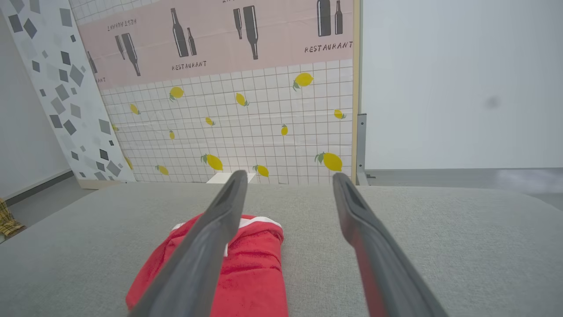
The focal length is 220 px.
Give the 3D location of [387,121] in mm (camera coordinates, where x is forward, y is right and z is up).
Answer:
(943, 457, 153)

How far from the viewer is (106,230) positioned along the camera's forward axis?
0.396 metres

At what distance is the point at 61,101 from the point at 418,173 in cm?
193.1

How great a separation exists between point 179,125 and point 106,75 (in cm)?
44.1

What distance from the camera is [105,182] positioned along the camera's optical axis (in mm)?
1362

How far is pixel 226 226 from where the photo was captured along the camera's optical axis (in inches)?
3.18

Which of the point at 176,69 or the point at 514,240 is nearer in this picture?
the point at 514,240

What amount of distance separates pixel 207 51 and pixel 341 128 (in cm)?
63.1

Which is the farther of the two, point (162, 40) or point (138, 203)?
point (162, 40)

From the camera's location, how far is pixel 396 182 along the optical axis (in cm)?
104.9

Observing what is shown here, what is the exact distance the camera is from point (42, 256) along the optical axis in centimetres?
35.1

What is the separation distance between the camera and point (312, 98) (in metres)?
0.862

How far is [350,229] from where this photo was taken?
0.084 meters

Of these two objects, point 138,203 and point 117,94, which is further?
point 117,94

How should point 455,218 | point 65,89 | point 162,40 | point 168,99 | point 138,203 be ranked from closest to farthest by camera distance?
point 455,218
point 138,203
point 162,40
point 168,99
point 65,89

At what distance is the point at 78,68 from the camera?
1067 millimetres

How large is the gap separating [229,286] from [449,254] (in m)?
0.270

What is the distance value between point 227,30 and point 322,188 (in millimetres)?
735

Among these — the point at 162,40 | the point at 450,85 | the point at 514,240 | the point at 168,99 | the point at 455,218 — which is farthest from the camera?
the point at 168,99

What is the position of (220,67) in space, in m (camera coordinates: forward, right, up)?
(0.903, -0.252, 0.370)

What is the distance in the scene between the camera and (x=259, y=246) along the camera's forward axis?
25.8 centimetres

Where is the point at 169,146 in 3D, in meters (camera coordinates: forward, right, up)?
(1.130, -0.579, 0.051)

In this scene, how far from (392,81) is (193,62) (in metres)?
0.829
